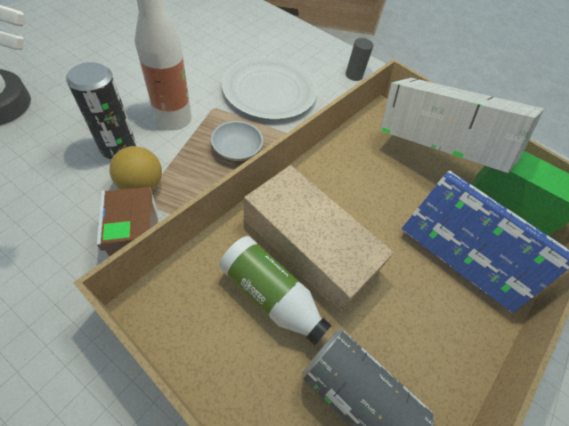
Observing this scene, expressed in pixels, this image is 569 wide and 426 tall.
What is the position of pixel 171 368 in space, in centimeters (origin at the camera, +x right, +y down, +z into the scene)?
(-12.3, 17.0, 38.5)

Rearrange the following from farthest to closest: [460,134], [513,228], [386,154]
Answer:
[386,154], [460,134], [513,228]

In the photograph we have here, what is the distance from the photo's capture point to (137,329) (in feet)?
1.32

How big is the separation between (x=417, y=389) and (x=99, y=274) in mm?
371

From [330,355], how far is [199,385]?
14.7 cm

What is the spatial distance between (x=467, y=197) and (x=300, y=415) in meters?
0.32

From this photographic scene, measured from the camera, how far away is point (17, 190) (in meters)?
0.49

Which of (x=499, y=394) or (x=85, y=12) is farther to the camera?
(x=85, y=12)

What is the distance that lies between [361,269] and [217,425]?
0.23 meters

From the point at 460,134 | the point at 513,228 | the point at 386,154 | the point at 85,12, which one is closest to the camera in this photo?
the point at 513,228

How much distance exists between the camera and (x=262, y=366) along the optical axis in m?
0.40

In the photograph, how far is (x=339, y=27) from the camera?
7.027 feet

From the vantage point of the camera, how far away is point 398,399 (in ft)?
1.09

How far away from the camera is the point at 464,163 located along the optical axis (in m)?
0.61

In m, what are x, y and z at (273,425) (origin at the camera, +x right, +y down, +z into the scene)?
(-0.011, 0.221, 0.367)

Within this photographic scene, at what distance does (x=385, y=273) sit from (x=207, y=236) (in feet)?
0.80

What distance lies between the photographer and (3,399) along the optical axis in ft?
1.17

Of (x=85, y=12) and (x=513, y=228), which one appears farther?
(x=85, y=12)

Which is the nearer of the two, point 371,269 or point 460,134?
point 371,269

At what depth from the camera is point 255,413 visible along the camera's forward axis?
1.216 ft

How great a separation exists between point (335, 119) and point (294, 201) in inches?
8.10

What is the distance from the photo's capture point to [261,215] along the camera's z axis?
17.49 inches

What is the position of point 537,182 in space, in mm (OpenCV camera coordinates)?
(351, -42, 490)
